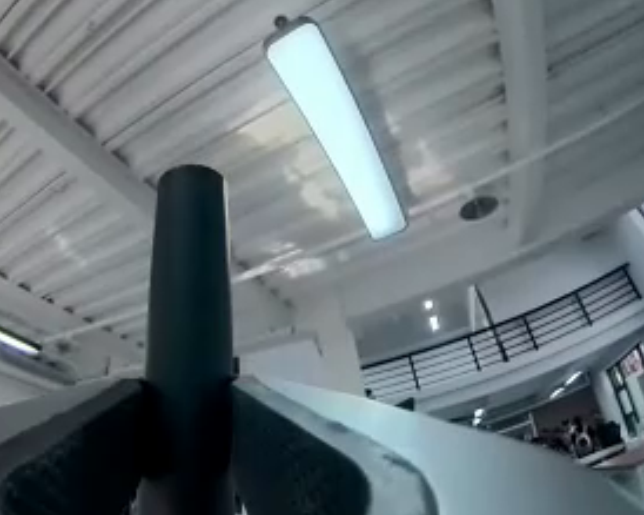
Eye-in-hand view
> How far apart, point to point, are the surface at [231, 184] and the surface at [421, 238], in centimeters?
Approximately 149 cm.
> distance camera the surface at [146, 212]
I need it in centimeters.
Depth: 161 cm.
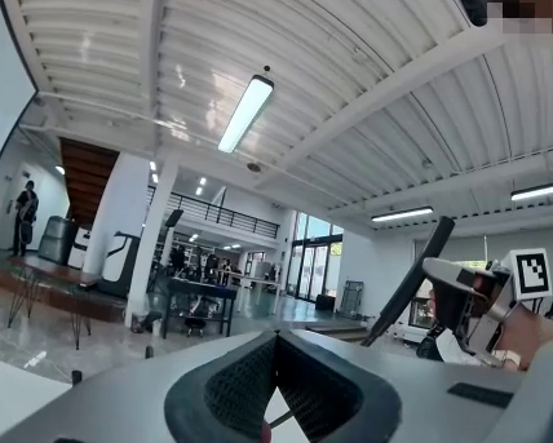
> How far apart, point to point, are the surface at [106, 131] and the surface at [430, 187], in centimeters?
Approximately 530 cm.
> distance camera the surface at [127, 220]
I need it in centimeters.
Depth: 352 cm.
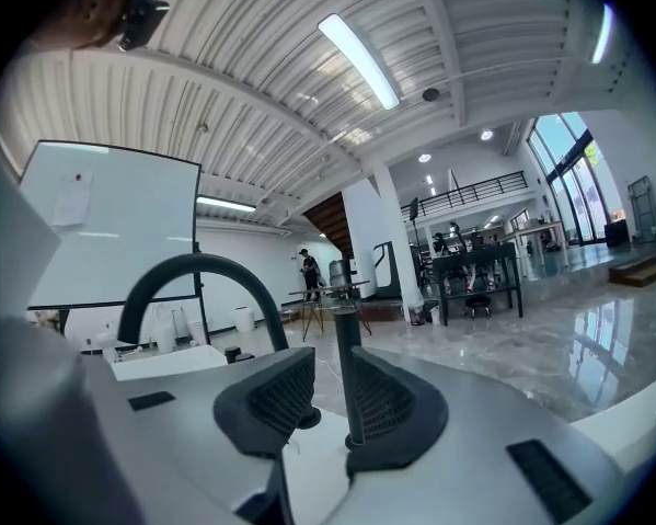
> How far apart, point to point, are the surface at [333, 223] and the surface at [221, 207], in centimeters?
Approximately 289 cm.
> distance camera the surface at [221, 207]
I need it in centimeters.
Depth: 353 cm.
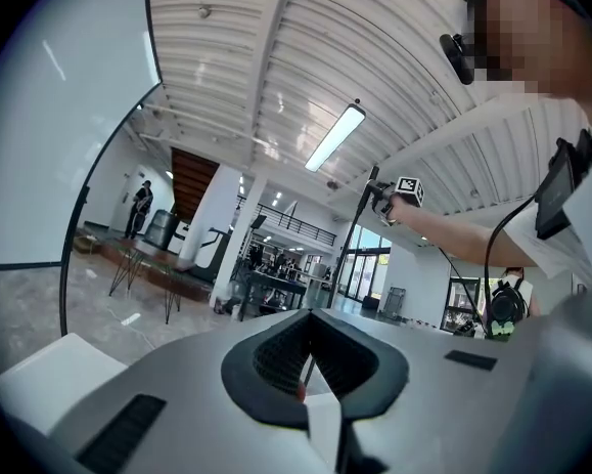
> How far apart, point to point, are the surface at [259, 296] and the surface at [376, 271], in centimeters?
Approximately 386 cm.
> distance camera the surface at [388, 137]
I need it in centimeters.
Depth: 149 cm.
